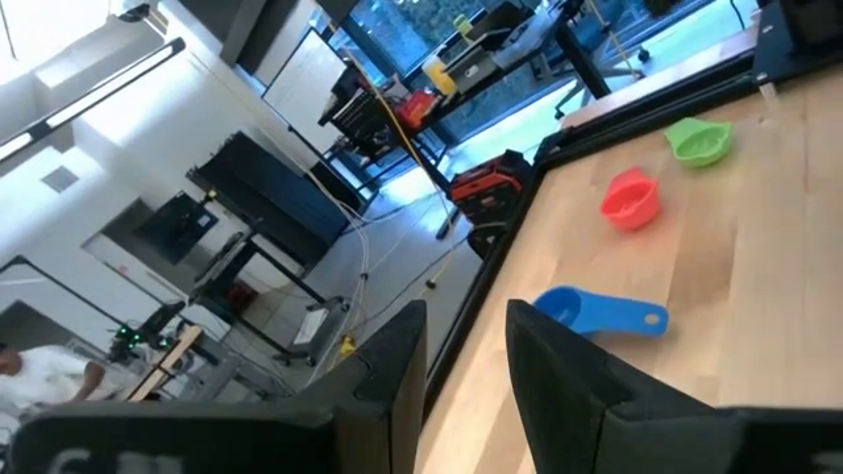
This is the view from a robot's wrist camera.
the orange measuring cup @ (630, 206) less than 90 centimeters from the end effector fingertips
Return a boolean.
true
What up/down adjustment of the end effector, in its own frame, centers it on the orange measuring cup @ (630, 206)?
6.8 centimeters down
